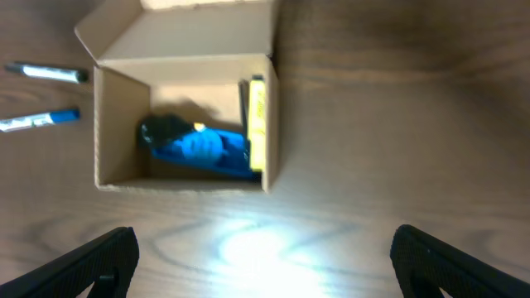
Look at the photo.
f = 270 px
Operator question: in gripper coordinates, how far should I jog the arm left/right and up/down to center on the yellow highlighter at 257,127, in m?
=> The gripper should go 0.008 m left and 0.036 m down.
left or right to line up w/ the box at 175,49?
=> It's left for the box at 175,49.
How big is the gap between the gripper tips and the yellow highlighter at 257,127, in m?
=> Close to 0.222 m.
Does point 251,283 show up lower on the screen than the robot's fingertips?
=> Yes.
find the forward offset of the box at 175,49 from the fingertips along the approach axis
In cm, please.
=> 23.2 cm from the fingertips.
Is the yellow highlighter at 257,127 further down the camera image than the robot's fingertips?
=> No.
